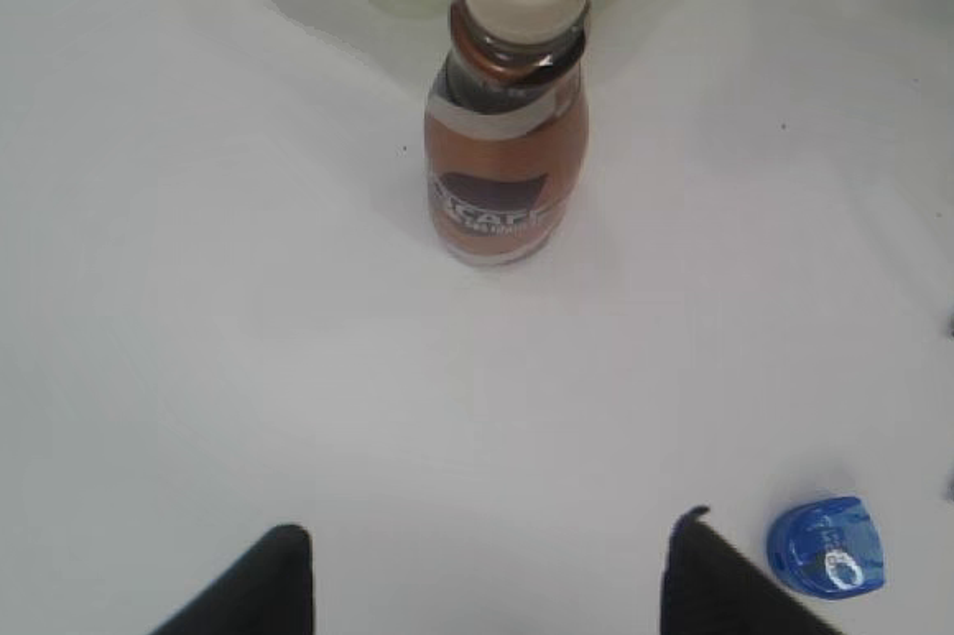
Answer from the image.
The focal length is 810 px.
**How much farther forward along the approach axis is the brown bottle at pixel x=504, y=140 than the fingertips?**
Roughly 15.3 centimeters.

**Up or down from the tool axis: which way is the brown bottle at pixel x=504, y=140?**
Up.

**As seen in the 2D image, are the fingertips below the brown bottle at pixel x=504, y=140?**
Yes.

